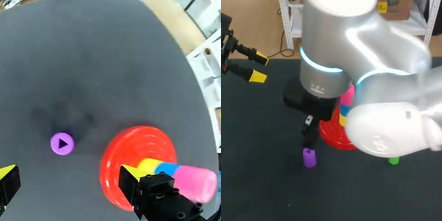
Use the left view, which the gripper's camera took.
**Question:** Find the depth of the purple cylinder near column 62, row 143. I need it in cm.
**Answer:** 18.1 centimetres

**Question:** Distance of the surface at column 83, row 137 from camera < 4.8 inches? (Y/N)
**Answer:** N

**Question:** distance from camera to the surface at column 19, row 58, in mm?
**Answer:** 228 millimetres

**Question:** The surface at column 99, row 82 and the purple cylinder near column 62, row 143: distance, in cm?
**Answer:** 14.3 centimetres

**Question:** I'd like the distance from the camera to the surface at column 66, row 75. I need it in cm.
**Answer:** 25.2 centimetres

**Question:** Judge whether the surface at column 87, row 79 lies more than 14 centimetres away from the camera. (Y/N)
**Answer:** Y

